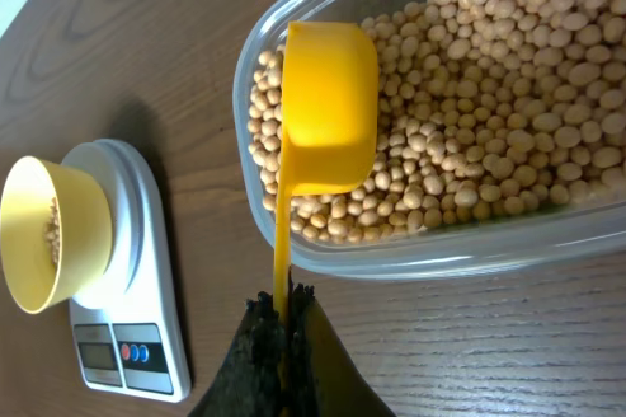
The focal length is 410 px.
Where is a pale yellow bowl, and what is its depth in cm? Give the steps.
Pixel: (85, 244)
Edges: (55, 164), (55, 303)
Span in pixels = 303 - 164 = 139 px
Actual span ~ 9.9 cm
Depth = focal length * actual span / span in pixels = 410 * 9.9 / 139 = 29.2 cm
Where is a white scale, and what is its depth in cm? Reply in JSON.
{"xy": [127, 336], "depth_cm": 33.6}
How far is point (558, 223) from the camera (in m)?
0.113
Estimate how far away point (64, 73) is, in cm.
46.8
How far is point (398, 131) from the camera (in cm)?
16.3
